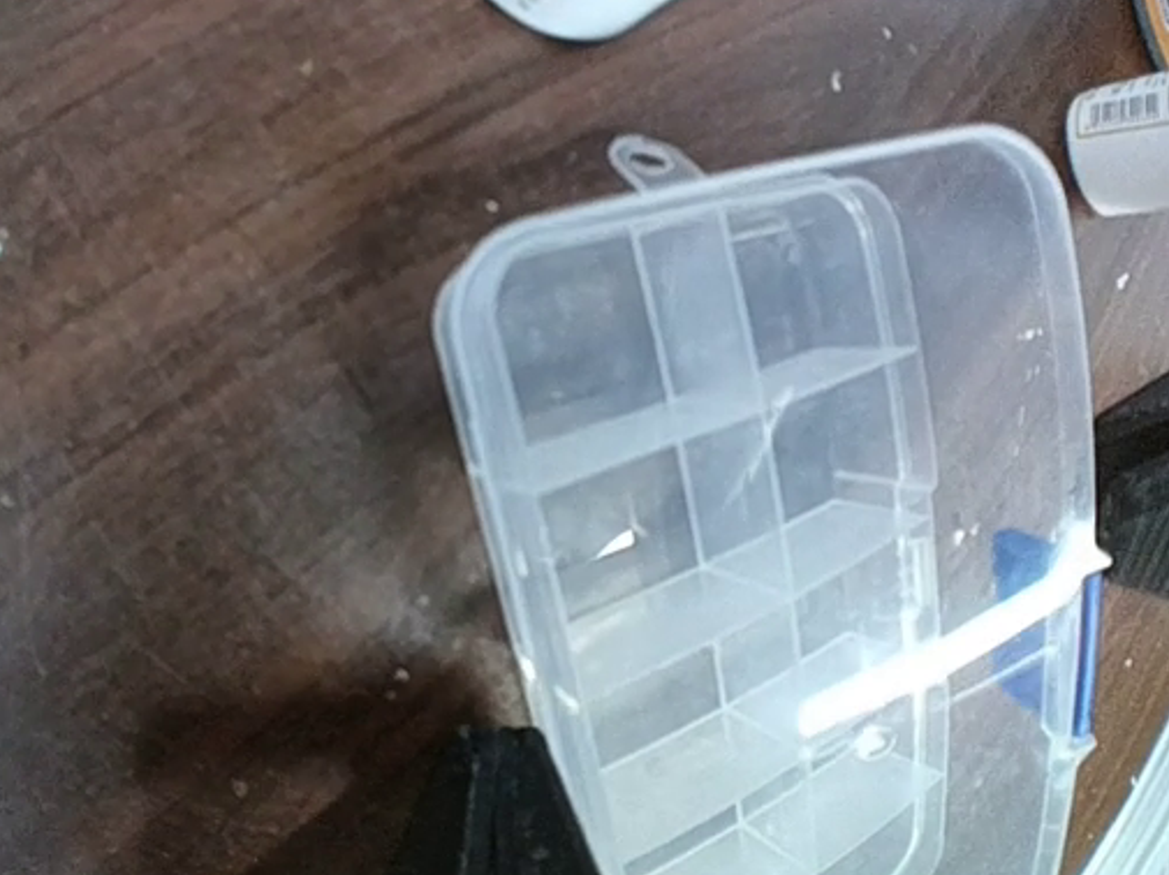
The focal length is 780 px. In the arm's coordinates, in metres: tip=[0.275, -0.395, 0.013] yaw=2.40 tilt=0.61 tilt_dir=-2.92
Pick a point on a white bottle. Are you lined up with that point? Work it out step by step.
White bottle: at (1137, 133)
Going straight down, the gripper lands at: (485, 753)
Offset right in the picture ≈ 0.152 m
Offset up in the picture ≈ 0.108 m
Picture right, in the arm's axes = (cos(yaw), sin(yaw)) = (cos(2.40), sin(2.40)) = (-0.737, 0.675)
Picture up, in the arm's axes = (-sin(yaw), cos(yaw)) = (-0.675, -0.737)
Move = offset right * picture right + offset up * picture up = 0.152 * (-0.737, 0.675) + 0.108 * (-0.675, -0.737) = (-0.185, 0.023) m
New position = tip + move = (0.275, -0.395) + (-0.185, 0.023) = (0.090, -0.372) m
Distance to move = sqrt((-0.185)^2 + 0.023^2) = 0.186 m
Lined up (within 0.02 m)? 0.186 >= 0.02, so no
